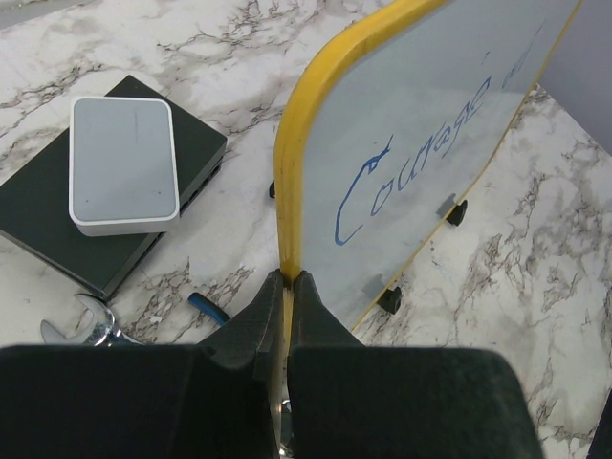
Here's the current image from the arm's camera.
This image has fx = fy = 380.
Quick one: is the whiteboard located at column 408, row 126 farther from the lens than the wrench located at column 102, row 332, or closer?
Options: farther | closer
Answer: closer
Which direction, right or left, takes the gripper farther from the whiteboard located at column 408, row 126?
Options: left | right
Answer: left
Moving the gripper left: does that take it away from the wrench located at column 102, row 332?
Options: Yes | No
Answer: No
For reaching the wrench located at column 102, row 332, does the whiteboard located at column 408, row 126 go up or down in the picture?
Options: down | up
Answer: down
